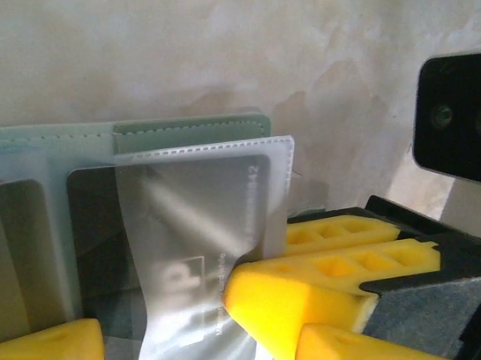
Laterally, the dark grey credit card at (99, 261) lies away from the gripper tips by 1.0in left.
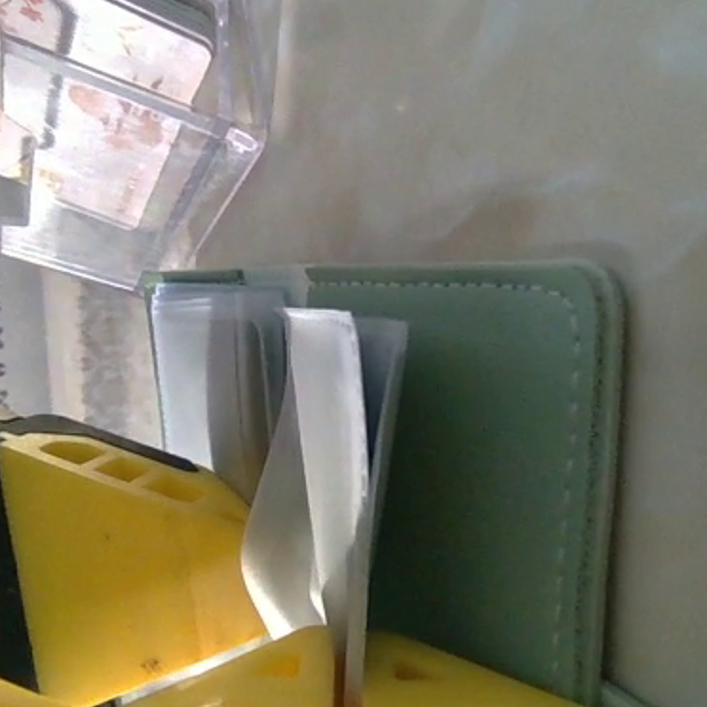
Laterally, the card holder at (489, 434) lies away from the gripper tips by 0.6in right.
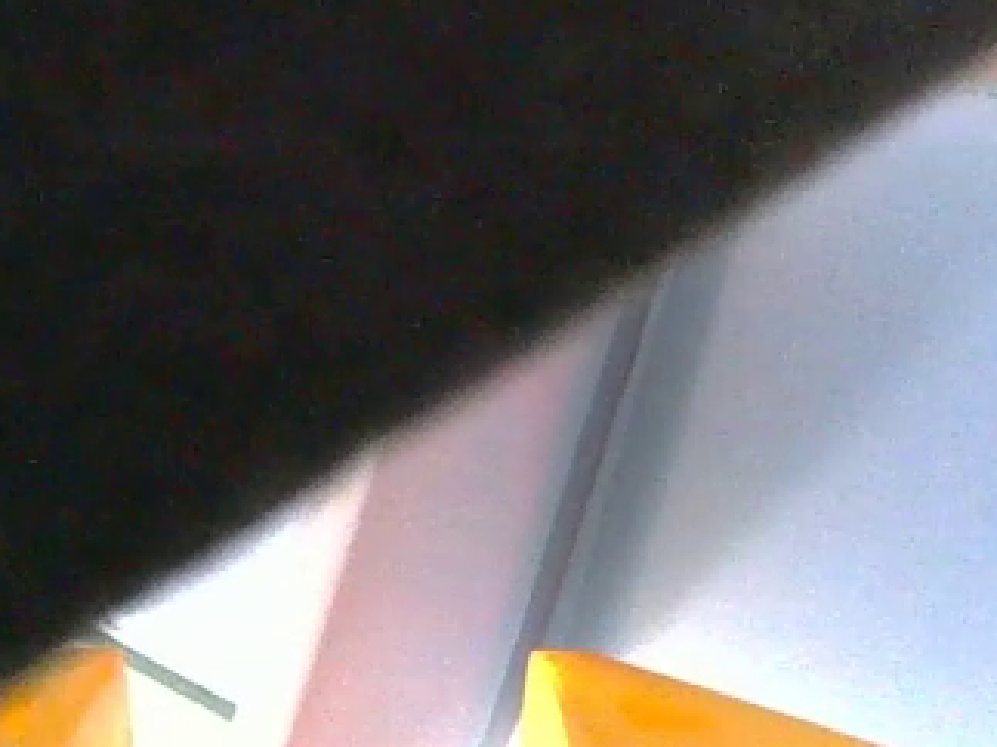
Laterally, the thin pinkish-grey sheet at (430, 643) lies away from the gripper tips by 0.4in right.
